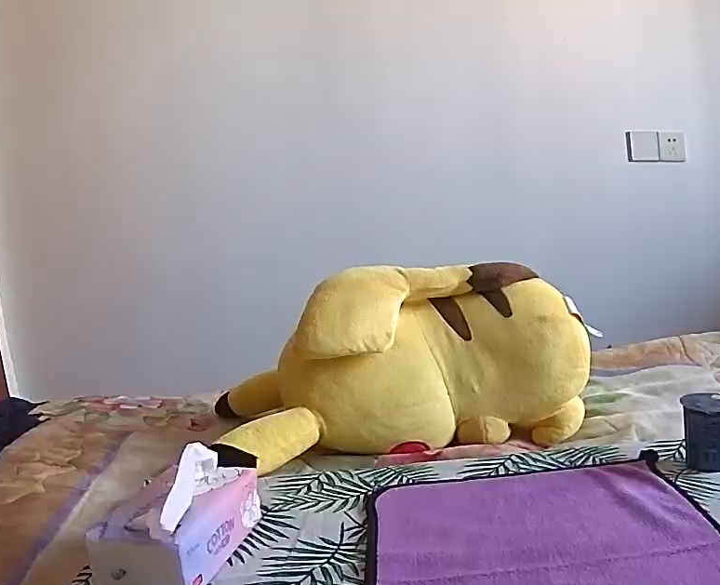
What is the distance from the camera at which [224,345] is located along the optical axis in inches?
74.34

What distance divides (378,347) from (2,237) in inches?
61.15

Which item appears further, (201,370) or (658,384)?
(201,370)

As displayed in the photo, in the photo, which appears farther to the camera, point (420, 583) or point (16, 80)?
point (16, 80)

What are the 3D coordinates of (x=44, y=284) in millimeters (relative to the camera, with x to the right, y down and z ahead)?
(-918, -59, 1881)

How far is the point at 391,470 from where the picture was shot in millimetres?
694

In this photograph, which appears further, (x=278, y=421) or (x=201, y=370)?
(x=201, y=370)

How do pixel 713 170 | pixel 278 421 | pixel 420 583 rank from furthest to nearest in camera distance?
pixel 713 170 → pixel 278 421 → pixel 420 583

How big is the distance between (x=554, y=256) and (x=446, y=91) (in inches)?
20.77

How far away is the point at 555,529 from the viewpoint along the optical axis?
1.681 feet

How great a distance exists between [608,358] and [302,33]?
1.210 m

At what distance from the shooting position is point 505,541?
1.648ft

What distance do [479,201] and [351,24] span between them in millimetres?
591

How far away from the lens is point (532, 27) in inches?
68.81

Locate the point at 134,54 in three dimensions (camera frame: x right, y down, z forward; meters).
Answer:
(-0.626, -0.687, 1.794)

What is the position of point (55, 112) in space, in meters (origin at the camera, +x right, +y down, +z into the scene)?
(-0.868, -0.551, 1.818)

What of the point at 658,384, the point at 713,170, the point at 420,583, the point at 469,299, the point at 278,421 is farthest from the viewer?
the point at 713,170

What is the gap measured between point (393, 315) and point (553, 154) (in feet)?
3.802

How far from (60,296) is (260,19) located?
947 mm

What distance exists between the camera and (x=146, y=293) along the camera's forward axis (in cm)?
187.7

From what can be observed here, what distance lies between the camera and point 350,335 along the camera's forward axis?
77.5 cm

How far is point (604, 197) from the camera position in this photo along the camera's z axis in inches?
70.49

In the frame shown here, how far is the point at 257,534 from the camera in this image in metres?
0.572
